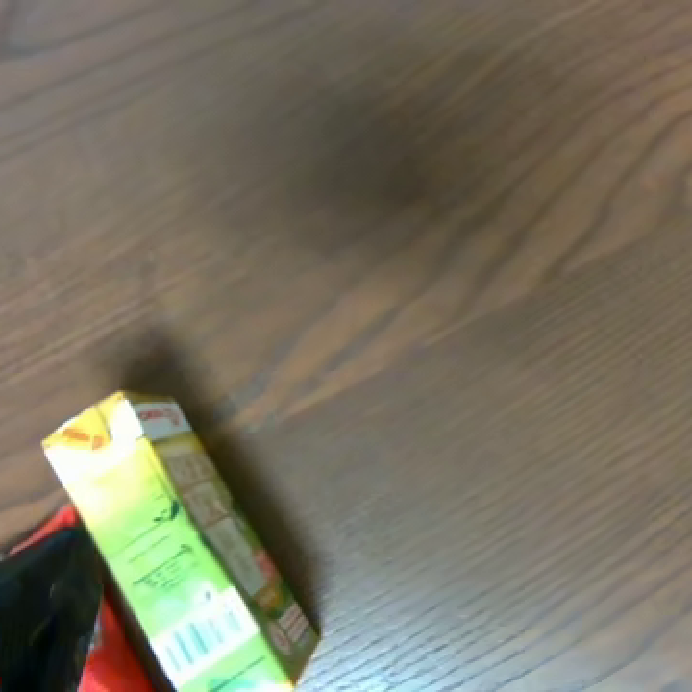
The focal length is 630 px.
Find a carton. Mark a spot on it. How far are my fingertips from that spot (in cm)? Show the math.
Where the fingertips would meet: pixel (394, 572), depth ~ 9.5 cm
Carton: pixel (181, 548), depth ~ 23.3 cm
Forward = object depth - fingertip depth = 23.3 - 9.5 = 13.8 cm
Right of the fingertips ~ -8.0 cm
Down from the fingertips ~ 4.2 cm
Total distance = sqrt(forward**2 + right**2 + down**2) = sqrt(13.8**2 + (-8.0)**2 + 4.2**2) = 16.5 cm
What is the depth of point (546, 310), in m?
0.297
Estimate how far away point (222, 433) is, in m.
0.296
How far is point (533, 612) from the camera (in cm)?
27.5
